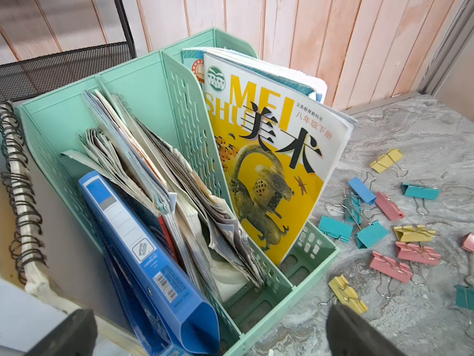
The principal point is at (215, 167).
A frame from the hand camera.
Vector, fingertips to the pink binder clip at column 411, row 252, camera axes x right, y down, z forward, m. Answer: [0.308, 0.059, 0.282]
